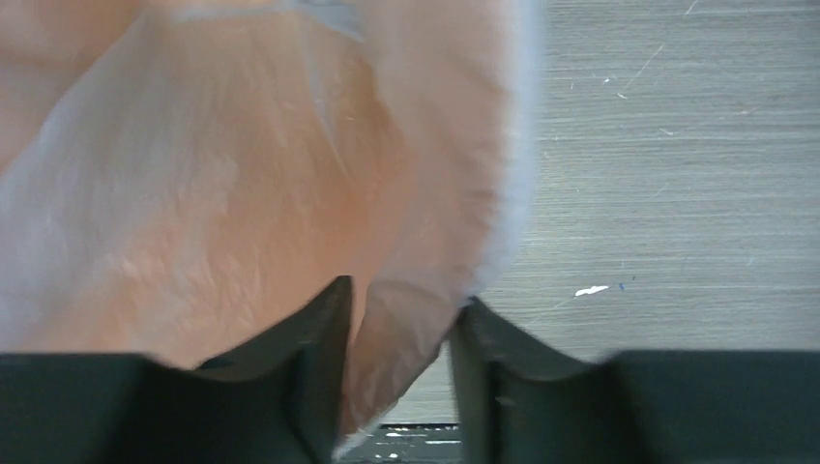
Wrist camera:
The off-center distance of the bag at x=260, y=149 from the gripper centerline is 11 centimeters left.
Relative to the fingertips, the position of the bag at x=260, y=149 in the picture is higher.
